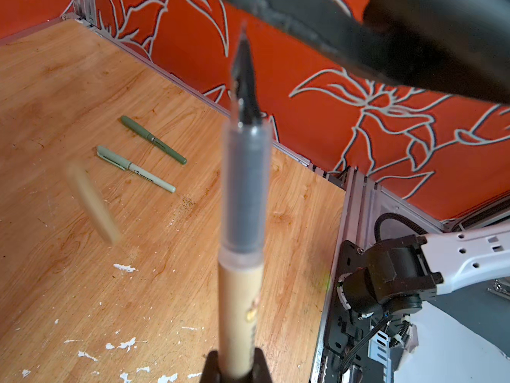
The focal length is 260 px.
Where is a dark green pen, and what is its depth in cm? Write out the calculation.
Pixel: (129, 123)
Opposite edges: (121, 117), (186, 162)
Apparent size = sqrt((186 - 121)^2 + (162 - 117)^2) = 79 px
Actual size ≈ 13.9 cm
Depth = focal length * actual size / apparent size = 260 * 13.9 / 79 = 45.7 cm
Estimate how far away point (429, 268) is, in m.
0.316
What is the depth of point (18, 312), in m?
0.291
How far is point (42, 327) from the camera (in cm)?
29.2
